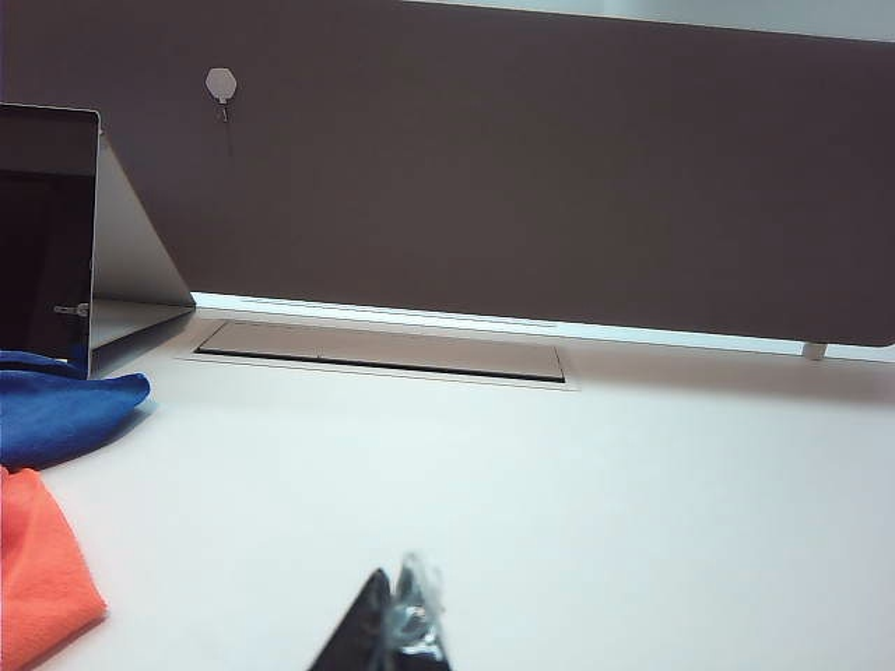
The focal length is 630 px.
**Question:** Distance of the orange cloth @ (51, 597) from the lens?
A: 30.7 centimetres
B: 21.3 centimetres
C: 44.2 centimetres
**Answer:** A

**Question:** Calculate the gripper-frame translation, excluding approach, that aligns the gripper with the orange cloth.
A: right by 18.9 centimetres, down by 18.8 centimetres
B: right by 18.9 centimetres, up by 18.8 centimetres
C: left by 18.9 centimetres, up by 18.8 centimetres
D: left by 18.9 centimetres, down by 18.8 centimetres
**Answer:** D

